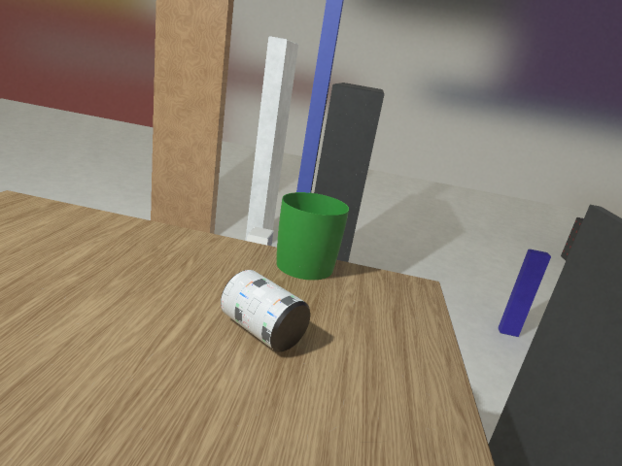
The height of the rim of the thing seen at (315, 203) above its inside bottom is 12.3 cm.
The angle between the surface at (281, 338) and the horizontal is 90 degrees.
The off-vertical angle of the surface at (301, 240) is 2 degrees.
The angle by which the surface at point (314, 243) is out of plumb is 2 degrees.
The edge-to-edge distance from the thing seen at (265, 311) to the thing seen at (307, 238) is 12.4 cm.
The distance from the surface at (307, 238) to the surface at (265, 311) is 21.7 cm.
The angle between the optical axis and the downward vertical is 69 degrees.
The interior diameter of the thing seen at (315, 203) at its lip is 12.0 cm.
